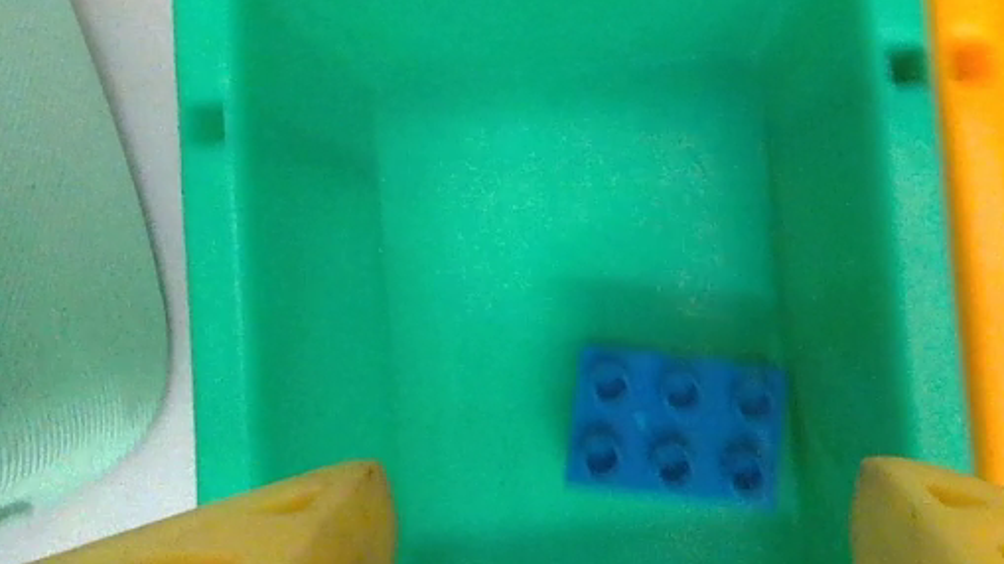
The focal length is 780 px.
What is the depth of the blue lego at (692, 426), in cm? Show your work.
True span ≈ 4.6 cm
Opposite edges: (575, 413), (779, 437)
Span in the image = sqrt((779 - 575)^2 + (437 - 413)^2) = 205 px
Distance from the camera = focal length * true span / span in the image = 780 * 4.6 / 205 = 17.5 cm
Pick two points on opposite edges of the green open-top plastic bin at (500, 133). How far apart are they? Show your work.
True span ≈ 11.7 cm
Opposite edges: (191, 321), (947, 267)
Span in the image = sqrt((947 - 191)^2 + (321 - 267)^2) = 758 px
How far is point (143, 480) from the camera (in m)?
0.19
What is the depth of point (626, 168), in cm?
19.7
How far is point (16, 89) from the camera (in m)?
0.16
